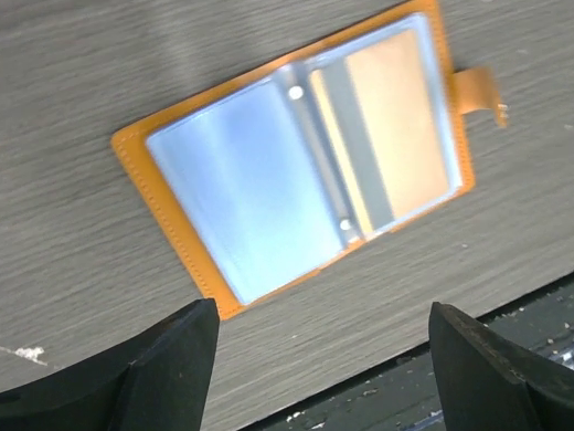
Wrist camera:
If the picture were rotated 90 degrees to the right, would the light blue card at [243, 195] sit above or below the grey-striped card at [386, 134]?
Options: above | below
above
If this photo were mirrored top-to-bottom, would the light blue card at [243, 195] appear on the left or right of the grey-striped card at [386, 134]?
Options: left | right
left
